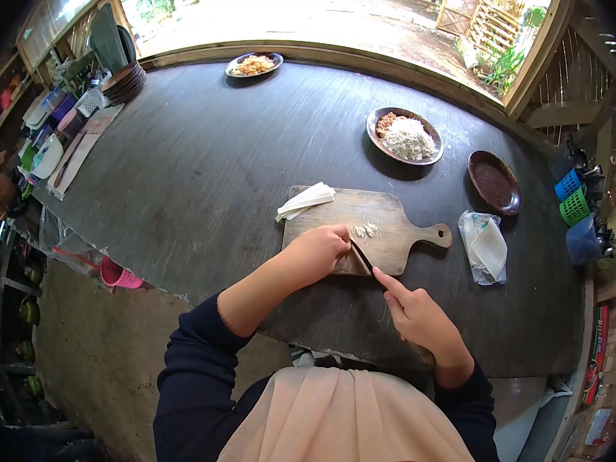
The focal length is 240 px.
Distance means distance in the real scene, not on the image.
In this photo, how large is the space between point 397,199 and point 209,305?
1.236 ft

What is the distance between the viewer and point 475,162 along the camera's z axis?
0.474 m

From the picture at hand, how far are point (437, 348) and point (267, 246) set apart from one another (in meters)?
0.318

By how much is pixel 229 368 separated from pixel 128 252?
336mm

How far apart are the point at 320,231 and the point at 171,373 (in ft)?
0.924

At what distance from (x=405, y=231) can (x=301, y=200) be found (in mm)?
197

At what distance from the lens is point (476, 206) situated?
1.449 ft

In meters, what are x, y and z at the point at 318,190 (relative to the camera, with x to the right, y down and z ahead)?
(0.018, -0.074, 0.427)

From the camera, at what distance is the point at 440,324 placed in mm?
265

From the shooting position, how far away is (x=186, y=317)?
0.301m

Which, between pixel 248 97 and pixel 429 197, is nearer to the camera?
pixel 429 197

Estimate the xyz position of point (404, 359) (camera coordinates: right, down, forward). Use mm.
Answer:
(163, 215, 332)

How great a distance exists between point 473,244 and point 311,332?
359mm

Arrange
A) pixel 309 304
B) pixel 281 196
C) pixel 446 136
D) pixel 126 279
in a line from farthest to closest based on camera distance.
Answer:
pixel 126 279, pixel 446 136, pixel 281 196, pixel 309 304

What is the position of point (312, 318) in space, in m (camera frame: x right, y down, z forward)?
(0.007, 0.141, 0.363)

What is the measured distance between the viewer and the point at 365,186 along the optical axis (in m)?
0.456

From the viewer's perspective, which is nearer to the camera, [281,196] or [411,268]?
[411,268]

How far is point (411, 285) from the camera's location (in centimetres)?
38.5

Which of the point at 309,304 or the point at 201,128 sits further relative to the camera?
the point at 201,128

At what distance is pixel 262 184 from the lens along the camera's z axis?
0.456 meters

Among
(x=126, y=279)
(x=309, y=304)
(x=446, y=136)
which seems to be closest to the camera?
(x=309, y=304)

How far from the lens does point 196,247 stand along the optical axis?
1.332 feet

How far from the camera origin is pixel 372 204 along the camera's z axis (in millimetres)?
424
